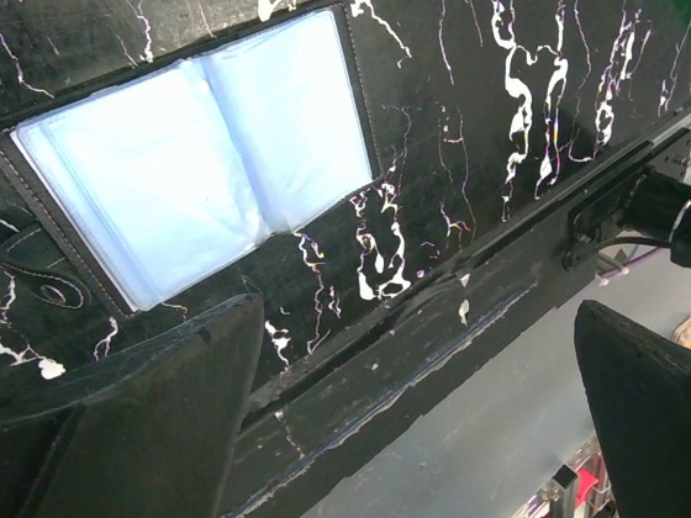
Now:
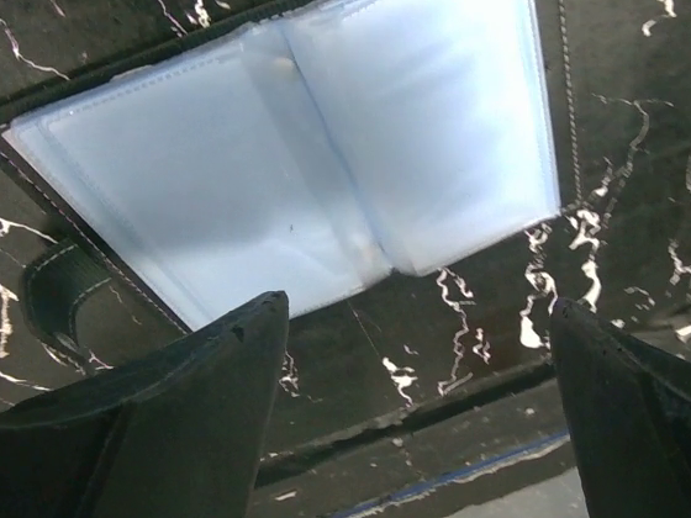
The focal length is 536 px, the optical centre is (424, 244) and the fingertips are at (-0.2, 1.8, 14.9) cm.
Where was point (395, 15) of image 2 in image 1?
[269, 53]
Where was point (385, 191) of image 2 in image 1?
[267, 169]
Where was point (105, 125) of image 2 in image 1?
[88, 125]
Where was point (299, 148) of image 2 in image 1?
[213, 141]
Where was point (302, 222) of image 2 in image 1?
[214, 195]
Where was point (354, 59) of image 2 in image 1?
[248, 81]
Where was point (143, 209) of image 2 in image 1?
[108, 190]
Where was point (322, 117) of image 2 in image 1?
[228, 119]
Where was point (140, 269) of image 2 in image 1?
[97, 245]
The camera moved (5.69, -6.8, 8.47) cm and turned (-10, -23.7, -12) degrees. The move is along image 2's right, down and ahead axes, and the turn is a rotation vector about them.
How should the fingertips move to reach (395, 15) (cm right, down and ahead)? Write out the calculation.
Match in image 1: (269, 53)
Lens distortion: small
With the camera's turn undone = (269, 53) rotated by (10, 23.7, 12) degrees = (547, -63)
Parallax in x = 547 - 395 = 152 px
Pixels from centre = 547 - 424 = 123 px
Depth = (focal length * move right - pixels from centre * move ahead) / parallax = (536 * 5.69 - 123 * 8.47) / 152 = (3049.84 - 1041.81) / 152 = 2008.03 / 152 = 13.2 cm
Right of the camera = (x - centre x) * depth / focal length = (395 - 424) * 13.2 / 536 = -0.7 cm
Down from the camera = (y - centre y) * depth / focal length = (15 - 244) * 13.2 / 536 = -5.6 cm
From the fingertips = (right, down, depth) - fingertips = (-0.7, -5.6, 13.2) - (-0.2, 1.8, 14.9) = (-0.5, -7.4, -1.7) cm
If I closed now, would that point be between the fingertips? no
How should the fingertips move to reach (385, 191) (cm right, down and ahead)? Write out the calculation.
Match in image 1: (267, 169)
Lens distortion: small
With the camera's turn undone = (267, 169) rotated by (10, 23.7, 12) degrees = (520, 65)
Parallax in x = 520 - 385 = 135 px
Pixels from centre = 520 - 424 = 96 px
Depth = (focal length * move right - pixels from centre * move ahead) / parallax = (536 * 5.69 - 96 * 8.47) / 135 = (3049.84 - 813.12) / 135 = 2236.72 / 135 = 16.6 cm
Right of the camera = (x - centre x) * depth / focal length = (385 - 424) * 16.6 / 536 = -1.2 cm
Down from the camera = (y - centre y) * depth / focal length = (191 - 244) * 16.6 / 536 = -1.6 cm
From the fingertips = (right, down, depth) - fingertips = (-1.2, -1.6, 16.6) - (-0.2, 1.8, 14.9) = (-1.0, -3.4, 1.7) cm
If I closed now, would that point be between the fingertips? no
